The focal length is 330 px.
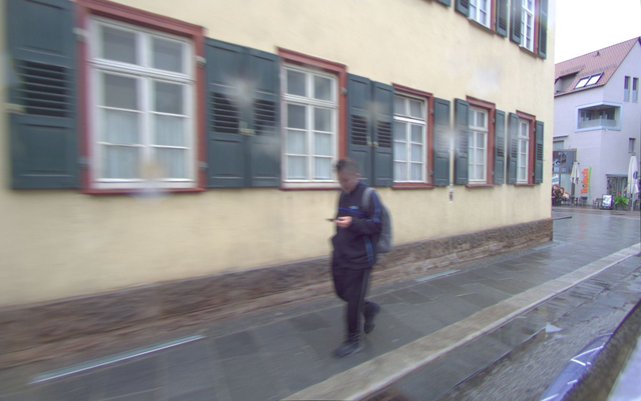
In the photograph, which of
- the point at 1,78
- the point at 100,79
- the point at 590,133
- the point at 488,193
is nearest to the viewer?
the point at 1,78

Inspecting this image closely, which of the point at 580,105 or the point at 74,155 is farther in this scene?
the point at 580,105

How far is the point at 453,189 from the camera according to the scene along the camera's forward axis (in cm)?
619

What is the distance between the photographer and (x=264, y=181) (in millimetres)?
3798

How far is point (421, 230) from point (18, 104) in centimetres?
527

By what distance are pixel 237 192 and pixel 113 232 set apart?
123cm

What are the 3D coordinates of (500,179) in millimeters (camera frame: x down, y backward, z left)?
(-345, -7117, -3951)

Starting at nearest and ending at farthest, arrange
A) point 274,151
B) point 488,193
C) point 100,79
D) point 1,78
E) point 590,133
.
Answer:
point 1,78 < point 100,79 < point 274,151 < point 488,193 < point 590,133

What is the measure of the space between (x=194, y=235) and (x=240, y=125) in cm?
122

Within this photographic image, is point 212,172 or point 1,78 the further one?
point 212,172

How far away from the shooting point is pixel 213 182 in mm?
3473

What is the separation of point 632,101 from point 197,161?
44.2m

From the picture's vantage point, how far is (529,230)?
799cm

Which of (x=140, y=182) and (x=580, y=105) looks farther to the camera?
(x=580, y=105)

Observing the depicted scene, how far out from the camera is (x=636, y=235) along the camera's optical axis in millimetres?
10812

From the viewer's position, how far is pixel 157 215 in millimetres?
3207

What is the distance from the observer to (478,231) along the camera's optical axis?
661 centimetres

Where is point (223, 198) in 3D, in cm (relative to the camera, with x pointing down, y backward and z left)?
(2, -360, 100)

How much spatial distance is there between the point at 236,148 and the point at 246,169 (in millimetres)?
244

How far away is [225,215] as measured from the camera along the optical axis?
11.8ft

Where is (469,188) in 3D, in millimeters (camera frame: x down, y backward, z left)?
(-148, -6454, -2977)

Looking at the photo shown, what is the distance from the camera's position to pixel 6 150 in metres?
2.54

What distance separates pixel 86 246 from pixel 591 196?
4140cm
